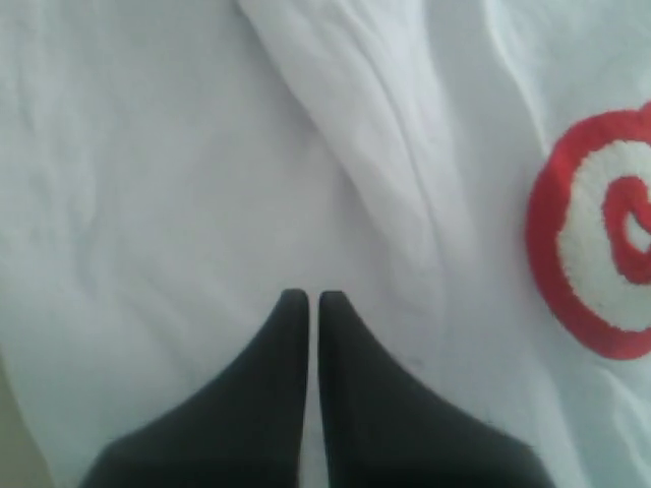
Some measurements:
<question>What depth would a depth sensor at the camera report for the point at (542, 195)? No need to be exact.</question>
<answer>Approx. 0.19 m</answer>
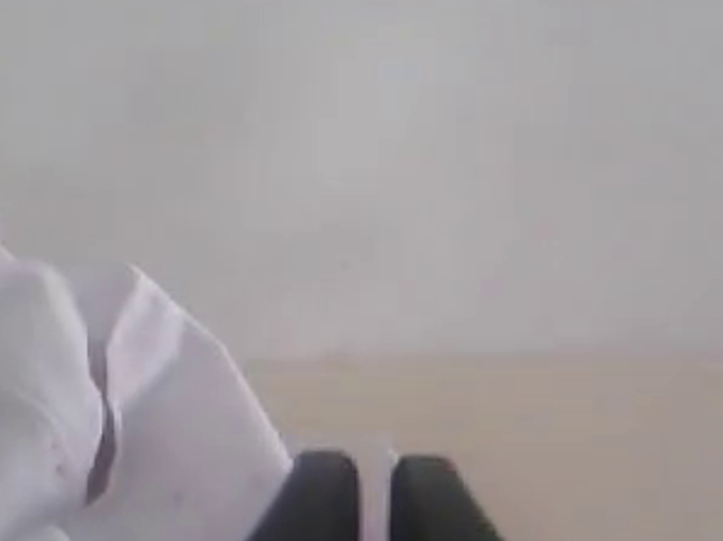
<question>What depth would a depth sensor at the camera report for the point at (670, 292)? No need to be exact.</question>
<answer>Approx. 0.76 m</answer>
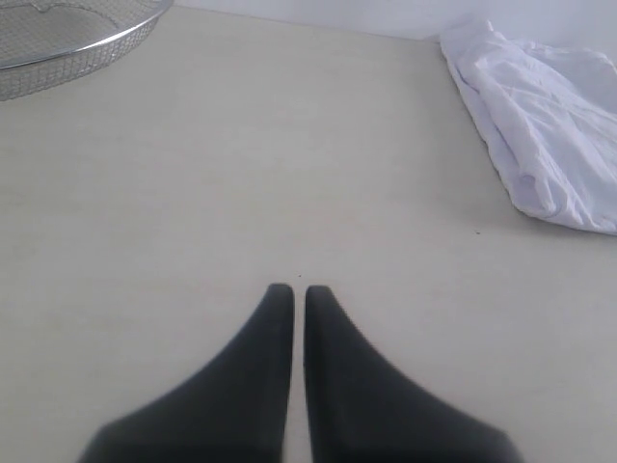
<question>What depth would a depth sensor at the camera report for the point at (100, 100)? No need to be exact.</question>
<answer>Approx. 0.42 m</answer>
